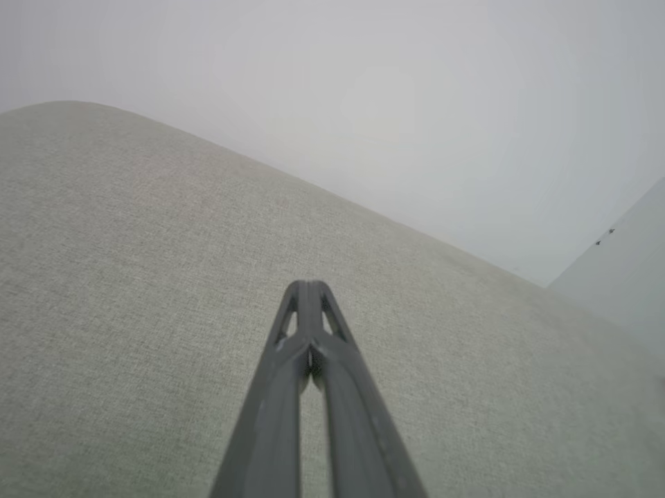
Input: Q: distance between the point at column 418, row 211 and the point at column 22, row 193, in m?
Output: ~0.655m
Input: How far away does the point at column 418, row 211 sit from the point where this was shot, in m?
Output: Depth: 0.740m.
Input: Looking at this photo, is the point at column 22, row 193 or the point at column 485, row 29 farther from where the picture was taken?
Output: Farther: the point at column 485, row 29
Input: Checking: how far is the point at column 391, row 330 from my camera right now, in m?
Output: Roughly 0.296m.
Input: What's the camera's distance to the point at column 661, row 196, in m?
Output: Approximately 0.790m.
Input: Range to the point at column 612, row 252, in m?
Output: Roughly 0.859m from the viewpoint.
